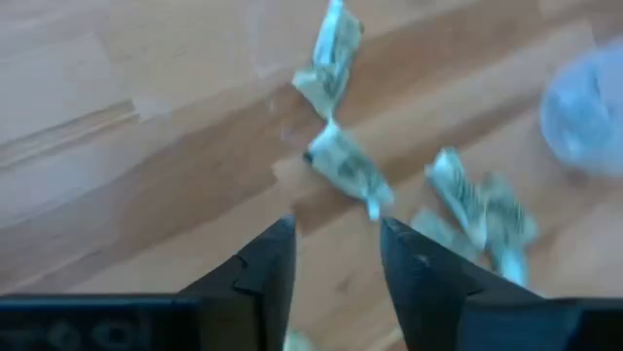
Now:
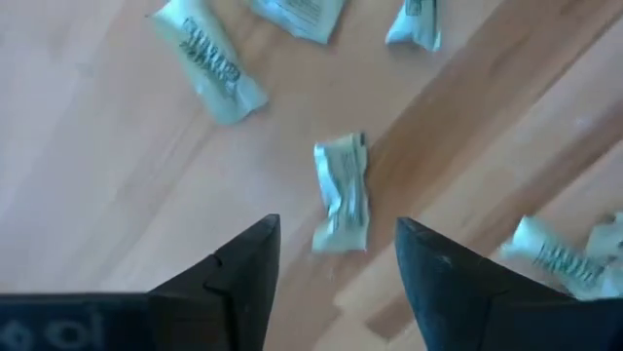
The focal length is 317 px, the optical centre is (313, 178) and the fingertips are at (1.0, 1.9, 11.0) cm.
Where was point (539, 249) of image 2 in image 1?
[451, 177]
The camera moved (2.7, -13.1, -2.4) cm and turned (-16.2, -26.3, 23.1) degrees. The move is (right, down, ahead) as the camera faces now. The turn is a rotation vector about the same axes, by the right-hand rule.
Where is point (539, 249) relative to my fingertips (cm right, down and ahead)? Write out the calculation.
Match in image 1: (451, 177)
Lens distortion: small
Without the rotation = (451, 177) rotated by (16.2, 26.3, -23.1) degrees = (667, -60)
Disparity in y = -60 - 249 = -309 px
Pixels from centre = -60 - 178 = -238 px
Depth = (focal length × move down - pixels from centre × move ahead) / disparity = (317 × (-13.1) - (-238) × (-2.4)) / (-309) = (-4152.7 - 571.2) / (-309) = -4723.9 / (-309) = 15.3 cm
Right of the camera ≈ 11.1 cm
Down from the camera ≈ 3.4 cm
From the fingertips = (right, down, depth) - fingertips = (11.1, 3.4, 15.3) - (1.0, 1.9, 11.0) = (10.1, 1.5, 4.3) cm
Is that point where the fingertips would close? no
